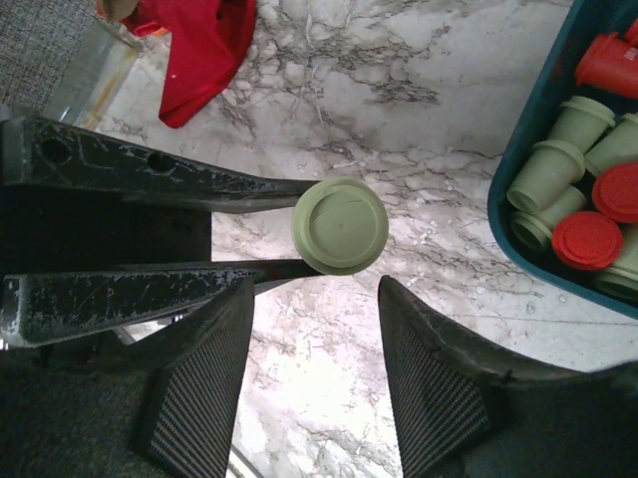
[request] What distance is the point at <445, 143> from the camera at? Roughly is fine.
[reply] Roughly 33 cm.
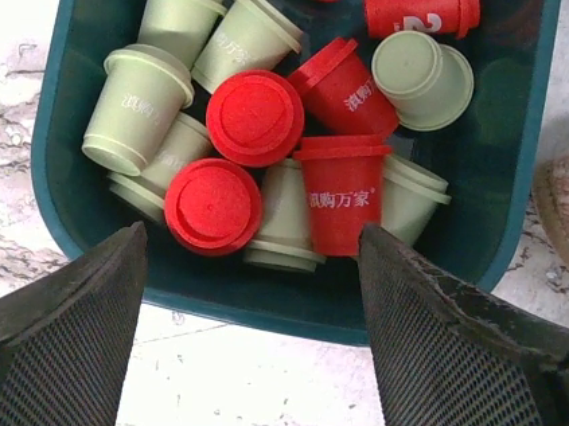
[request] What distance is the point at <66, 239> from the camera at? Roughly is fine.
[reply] Roughly 17 cm.
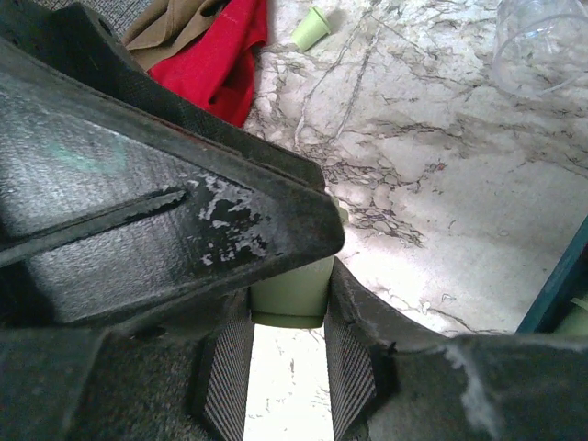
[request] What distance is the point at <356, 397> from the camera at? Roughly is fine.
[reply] Roughly 9 cm.
